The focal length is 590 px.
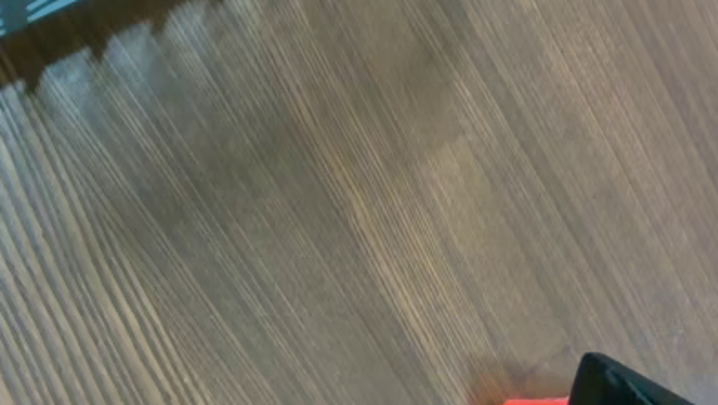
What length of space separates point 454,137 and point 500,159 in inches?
1.49

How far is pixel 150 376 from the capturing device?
30.4cm

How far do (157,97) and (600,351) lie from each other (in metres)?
0.35

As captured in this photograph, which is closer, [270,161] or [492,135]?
[270,161]

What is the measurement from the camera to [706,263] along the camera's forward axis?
1.612 feet

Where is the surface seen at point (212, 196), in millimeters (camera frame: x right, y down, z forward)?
(-81, -3, 320)

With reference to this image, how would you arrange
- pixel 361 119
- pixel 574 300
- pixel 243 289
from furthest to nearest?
pixel 574 300 → pixel 361 119 → pixel 243 289

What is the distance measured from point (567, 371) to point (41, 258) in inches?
13.60

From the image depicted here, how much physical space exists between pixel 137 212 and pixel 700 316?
0.42 metres

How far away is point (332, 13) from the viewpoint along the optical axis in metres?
0.35

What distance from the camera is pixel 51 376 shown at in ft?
0.93

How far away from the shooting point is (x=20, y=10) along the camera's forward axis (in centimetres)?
21.6

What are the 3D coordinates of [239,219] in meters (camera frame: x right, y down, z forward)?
(-0.067, 0.010, 0.327)

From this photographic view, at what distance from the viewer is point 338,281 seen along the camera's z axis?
0.35 metres

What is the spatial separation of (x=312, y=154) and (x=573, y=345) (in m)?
0.23

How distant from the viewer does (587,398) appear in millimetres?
97

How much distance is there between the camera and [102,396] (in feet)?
0.96

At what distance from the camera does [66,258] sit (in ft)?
0.94

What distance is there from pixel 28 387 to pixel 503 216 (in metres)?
0.30

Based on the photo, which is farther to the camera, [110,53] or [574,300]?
[574,300]

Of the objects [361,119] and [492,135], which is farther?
[492,135]

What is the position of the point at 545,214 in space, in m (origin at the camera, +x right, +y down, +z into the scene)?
(0.125, 0.008, 0.423)

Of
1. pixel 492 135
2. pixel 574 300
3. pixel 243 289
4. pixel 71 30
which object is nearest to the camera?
pixel 71 30
